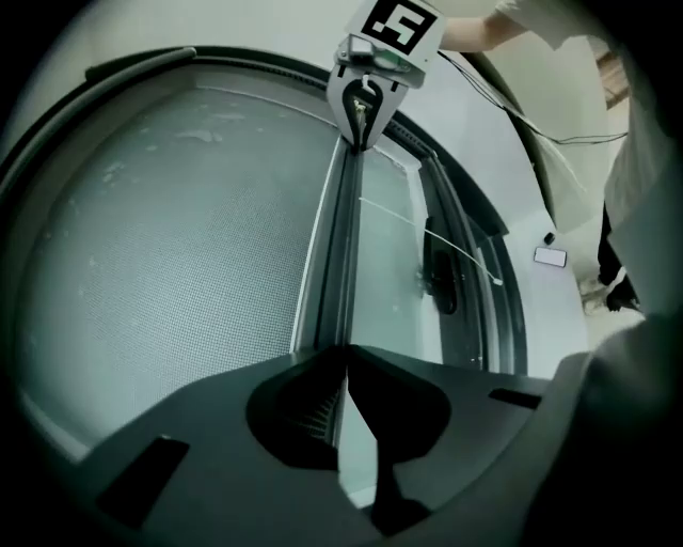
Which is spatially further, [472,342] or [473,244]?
[473,244]

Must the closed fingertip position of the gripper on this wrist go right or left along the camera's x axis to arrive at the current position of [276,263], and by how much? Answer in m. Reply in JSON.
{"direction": "left", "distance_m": 0.080}

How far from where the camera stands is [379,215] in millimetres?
280

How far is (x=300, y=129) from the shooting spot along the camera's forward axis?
0.865 ft

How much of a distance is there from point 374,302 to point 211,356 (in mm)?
195

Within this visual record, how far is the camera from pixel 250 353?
0.433 feet

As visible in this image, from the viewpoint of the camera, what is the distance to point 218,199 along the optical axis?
157 millimetres

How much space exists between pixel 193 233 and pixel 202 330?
102 millimetres

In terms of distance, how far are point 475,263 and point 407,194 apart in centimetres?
22.9

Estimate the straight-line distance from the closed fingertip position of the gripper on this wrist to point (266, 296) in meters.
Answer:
0.101

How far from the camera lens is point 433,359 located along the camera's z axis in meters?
0.226

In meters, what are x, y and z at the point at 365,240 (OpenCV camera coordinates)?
(0.035, -0.048, 0.242)

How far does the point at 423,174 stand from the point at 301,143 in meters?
0.330

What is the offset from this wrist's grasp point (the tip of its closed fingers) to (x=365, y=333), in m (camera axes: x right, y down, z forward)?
(0.021, 0.024, 0.083)

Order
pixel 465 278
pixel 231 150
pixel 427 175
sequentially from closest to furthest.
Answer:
pixel 231 150
pixel 465 278
pixel 427 175

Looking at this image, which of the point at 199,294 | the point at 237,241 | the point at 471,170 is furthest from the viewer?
the point at 471,170

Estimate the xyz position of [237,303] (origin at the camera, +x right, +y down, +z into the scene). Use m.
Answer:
(-0.103, 0.031, 0.140)

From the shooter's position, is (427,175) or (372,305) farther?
(427,175)

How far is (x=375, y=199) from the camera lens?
290mm

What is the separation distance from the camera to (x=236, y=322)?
13.5cm

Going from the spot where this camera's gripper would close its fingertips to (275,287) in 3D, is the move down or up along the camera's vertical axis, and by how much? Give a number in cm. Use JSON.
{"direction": "up", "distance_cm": 3.7}

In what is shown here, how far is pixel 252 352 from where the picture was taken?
133mm

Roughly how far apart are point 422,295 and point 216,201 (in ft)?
1.098

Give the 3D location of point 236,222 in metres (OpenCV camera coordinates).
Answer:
(-0.121, -0.057, 0.161)

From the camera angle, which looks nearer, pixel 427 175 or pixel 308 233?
pixel 308 233

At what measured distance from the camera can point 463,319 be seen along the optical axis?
0.713 feet

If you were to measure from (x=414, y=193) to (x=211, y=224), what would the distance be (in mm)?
426
